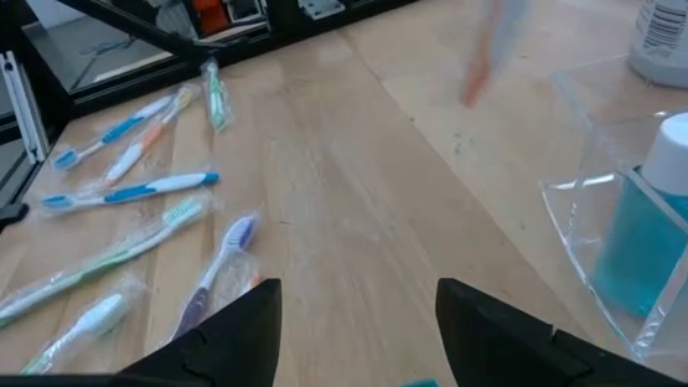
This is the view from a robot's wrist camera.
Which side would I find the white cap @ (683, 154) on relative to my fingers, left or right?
right
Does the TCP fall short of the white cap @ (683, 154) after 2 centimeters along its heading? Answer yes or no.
Yes.
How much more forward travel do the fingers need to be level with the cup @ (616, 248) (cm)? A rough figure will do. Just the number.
7
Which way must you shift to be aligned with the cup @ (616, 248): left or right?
right
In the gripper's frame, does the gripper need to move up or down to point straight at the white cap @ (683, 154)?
up
